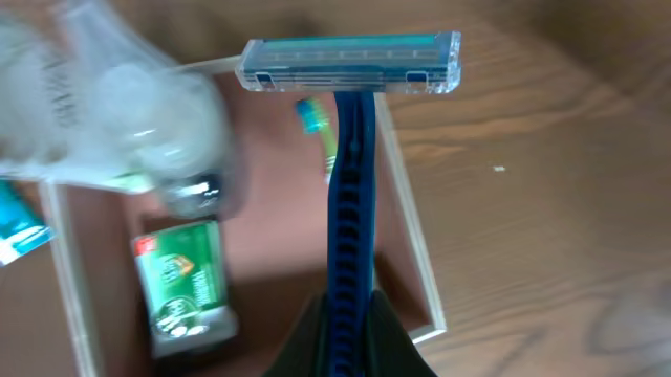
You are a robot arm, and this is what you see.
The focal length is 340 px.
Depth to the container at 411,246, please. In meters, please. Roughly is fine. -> 0.21 m.
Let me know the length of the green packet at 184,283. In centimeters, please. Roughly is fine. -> 9 cm.
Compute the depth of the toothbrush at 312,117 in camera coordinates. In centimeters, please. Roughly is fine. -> 29 cm.
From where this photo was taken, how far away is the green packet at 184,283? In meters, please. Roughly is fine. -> 0.24 m.
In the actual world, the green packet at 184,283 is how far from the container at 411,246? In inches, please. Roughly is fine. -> 6 in.
